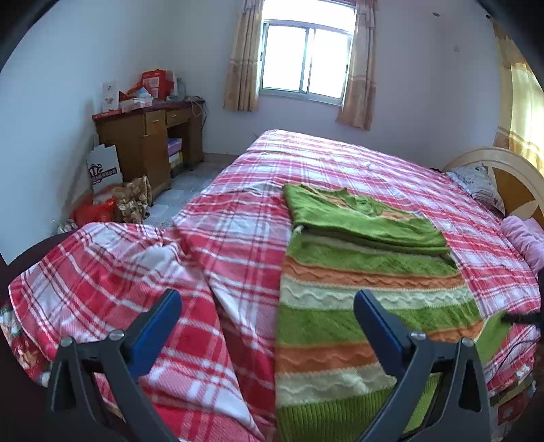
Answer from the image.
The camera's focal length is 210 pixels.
Q: Let me know the depth of pixel x=354, y=76.
(a) 9.0 ft
(b) 5.3 ft
A: (b)
Q: How far from pixel x=191, y=182 is pixel x=349, y=126?
(a) 5.9 ft
(b) 4.1 ft
A: (a)
Q: Based on this photo, what's the distance between pixel x=408, y=98 and pixel x=199, y=278?
(a) 9.0 ft
(b) 29.3 ft
(c) 16.2 ft
A: (a)
Q: Distance, pixel x=312, y=360 to pixel x=130, y=160?
(a) 4.0 ft
(b) 5.7 ft
A: (b)
Q: Estimate depth: pixel x=191, y=182.
(a) 2.6 ft
(b) 6.2 ft
(c) 4.0 ft
(d) 1.6 ft
A: (b)
Q: What's the range from the camera to pixel x=130, y=160?
(a) 4.3 ft
(b) 2.2 ft
A: (a)
